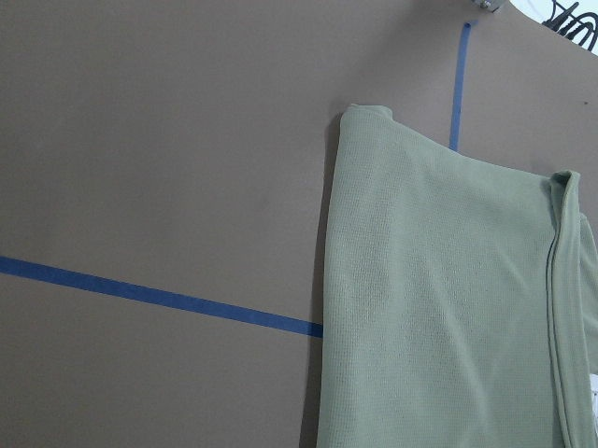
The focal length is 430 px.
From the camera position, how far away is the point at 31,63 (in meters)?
0.295

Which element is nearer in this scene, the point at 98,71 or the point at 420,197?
the point at 98,71

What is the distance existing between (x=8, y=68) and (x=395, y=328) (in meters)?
0.339

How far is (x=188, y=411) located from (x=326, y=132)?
0.241 m

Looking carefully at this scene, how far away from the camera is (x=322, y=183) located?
0.361 m

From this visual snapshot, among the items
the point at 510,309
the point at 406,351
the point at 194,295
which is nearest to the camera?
the point at 194,295

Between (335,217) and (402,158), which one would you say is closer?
(335,217)

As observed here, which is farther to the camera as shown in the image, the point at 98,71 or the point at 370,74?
the point at 370,74

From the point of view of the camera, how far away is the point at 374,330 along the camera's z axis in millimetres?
348

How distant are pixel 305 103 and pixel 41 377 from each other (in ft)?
0.907

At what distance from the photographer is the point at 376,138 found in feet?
1.261

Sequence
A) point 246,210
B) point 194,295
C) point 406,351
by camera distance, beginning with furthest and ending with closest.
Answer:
point 406,351
point 246,210
point 194,295

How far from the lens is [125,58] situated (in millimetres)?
320

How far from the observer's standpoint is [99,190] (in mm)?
295

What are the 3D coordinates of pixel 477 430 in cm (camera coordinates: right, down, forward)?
(15.0, 17.2, 36.5)

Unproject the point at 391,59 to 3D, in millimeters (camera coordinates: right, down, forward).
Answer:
(89, -161, 417)

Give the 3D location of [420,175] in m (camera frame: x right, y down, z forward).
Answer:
(0.112, -0.048, 0.400)

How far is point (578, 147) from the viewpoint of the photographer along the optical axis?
1.624 ft

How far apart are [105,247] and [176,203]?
0.185ft

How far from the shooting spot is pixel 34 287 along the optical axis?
10.62 inches

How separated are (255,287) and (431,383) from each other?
0.168 meters

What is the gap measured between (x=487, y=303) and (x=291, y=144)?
9.03 inches

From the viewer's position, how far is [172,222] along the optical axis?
1.013 ft
